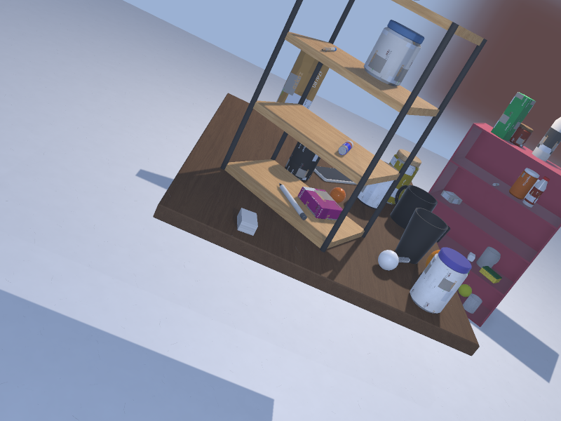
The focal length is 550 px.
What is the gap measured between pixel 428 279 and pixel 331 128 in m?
0.403

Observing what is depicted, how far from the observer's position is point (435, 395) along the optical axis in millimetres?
2123

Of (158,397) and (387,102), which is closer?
(387,102)

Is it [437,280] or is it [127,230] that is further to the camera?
[127,230]

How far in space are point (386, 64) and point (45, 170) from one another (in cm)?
164.4

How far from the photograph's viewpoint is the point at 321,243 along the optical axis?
1.106 metres

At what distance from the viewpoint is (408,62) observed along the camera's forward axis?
1.081 meters

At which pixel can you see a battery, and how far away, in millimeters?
(346,147), 1100 millimeters

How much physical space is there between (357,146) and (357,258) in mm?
249

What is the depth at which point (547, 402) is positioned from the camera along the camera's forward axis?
2461mm

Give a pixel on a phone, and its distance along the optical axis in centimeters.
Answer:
(332,175), 149.1 centimeters

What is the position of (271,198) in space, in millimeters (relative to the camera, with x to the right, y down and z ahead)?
(-20, -25, 1167)

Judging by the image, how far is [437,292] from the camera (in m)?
1.060

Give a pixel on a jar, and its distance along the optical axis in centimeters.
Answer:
(440, 280), 105.1 centimeters

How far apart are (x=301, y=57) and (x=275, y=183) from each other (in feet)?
4.336

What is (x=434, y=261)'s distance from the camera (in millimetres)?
1065

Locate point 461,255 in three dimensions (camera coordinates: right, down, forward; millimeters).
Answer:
(356, 89, 1082)

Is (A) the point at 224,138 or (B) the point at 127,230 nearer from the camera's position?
(A) the point at 224,138

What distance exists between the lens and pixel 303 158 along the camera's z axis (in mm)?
1345

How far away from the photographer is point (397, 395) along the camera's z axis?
2017 mm
